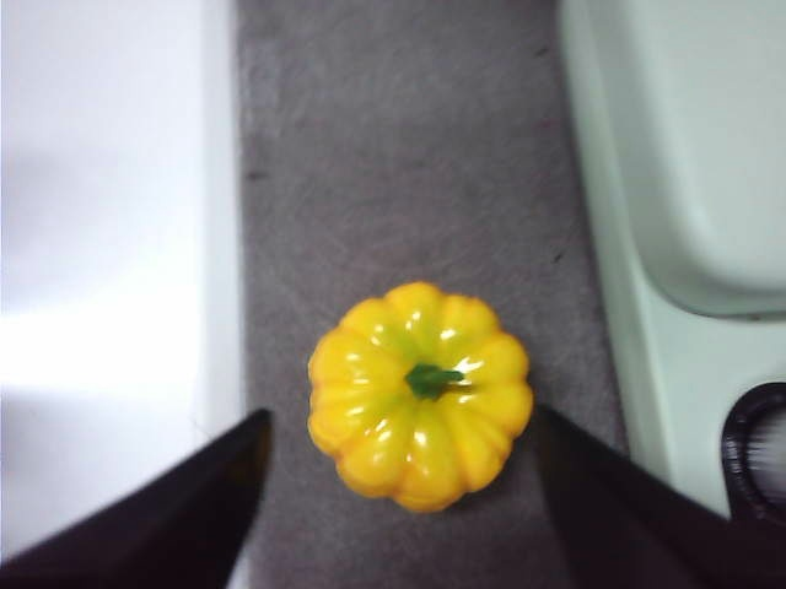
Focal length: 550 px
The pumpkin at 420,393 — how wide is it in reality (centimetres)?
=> 7.5 cm or so.
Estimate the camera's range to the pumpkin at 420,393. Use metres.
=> The camera is 0.182 m from the pumpkin at 420,393.
